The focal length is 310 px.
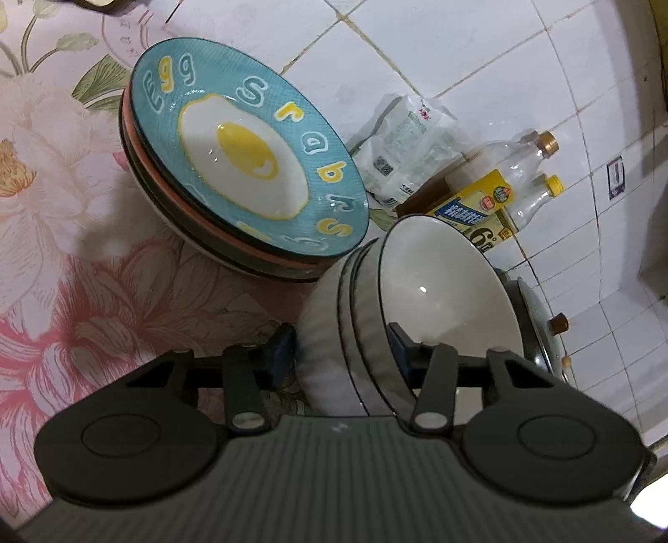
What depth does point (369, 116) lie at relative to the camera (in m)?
0.36

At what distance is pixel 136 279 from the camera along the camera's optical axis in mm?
128

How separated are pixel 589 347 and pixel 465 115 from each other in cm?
105.1

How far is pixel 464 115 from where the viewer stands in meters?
0.35

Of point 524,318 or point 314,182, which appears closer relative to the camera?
point 314,182

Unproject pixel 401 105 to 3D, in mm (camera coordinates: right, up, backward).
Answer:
(75, 172, -317)

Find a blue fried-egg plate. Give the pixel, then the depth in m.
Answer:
(246,166), 0.196 m

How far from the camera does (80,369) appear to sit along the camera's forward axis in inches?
3.48

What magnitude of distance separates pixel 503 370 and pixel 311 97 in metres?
0.35

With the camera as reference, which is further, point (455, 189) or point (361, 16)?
point (455, 189)

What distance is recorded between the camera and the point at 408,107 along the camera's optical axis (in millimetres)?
313

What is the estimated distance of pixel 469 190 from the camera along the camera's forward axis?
0.38 meters

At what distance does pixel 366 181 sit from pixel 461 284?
20.9 cm

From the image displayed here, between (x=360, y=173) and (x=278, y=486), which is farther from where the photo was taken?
(x=360, y=173)

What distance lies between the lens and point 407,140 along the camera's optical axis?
0.33 m

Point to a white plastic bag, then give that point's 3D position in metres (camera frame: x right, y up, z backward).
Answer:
(405, 141), at (0.081, 0.133, -0.334)

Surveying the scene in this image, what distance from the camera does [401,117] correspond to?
32.2 centimetres

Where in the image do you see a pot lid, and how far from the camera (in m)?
[538, 317], 0.467 m

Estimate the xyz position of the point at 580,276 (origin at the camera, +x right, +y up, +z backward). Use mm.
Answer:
(703, -52, -688)

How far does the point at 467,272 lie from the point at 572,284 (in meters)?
0.81
